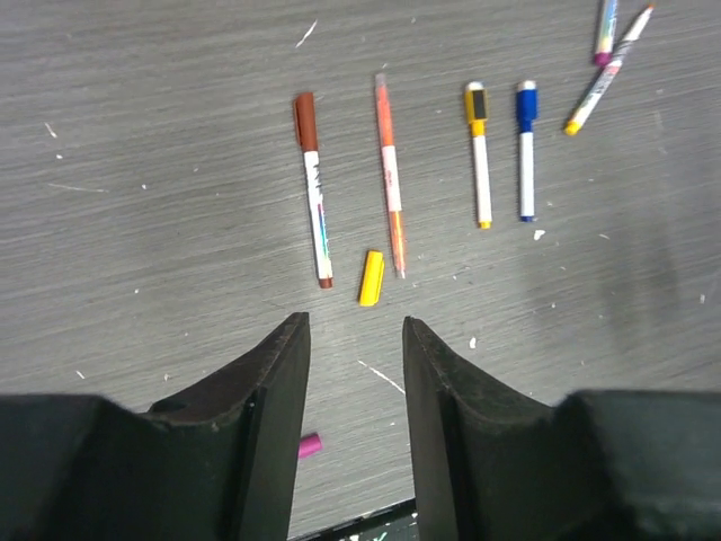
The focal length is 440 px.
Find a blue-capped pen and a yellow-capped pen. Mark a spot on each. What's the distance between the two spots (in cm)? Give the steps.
Blue-capped pen: pixel (526, 98), depth ≈ 34.5 cm
Yellow-capped pen: pixel (477, 104), depth ≈ 33.8 cm
Difference across the image ≈ 4.2 cm
Depth difference = 34.5 − 33.8 = 0.7 cm
Distance = √(difference across the image² + depth difference²) = √(4.2² + 0.7²) = 4.3 cm
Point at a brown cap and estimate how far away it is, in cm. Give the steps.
Position in the image: (304, 104)
Opposite edges: (303, 94), (308, 151)
Size in pixels = √((308 − 303)² + (151 − 94)²) = 57 px
Real size ≈ 4.0 cm
Distance = focal length × real size ÷ size in pixels = 440 × 4.0 ÷ 57 = 30.9 cm
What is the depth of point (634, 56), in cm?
37.6
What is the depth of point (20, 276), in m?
0.29
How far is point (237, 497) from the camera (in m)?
0.07
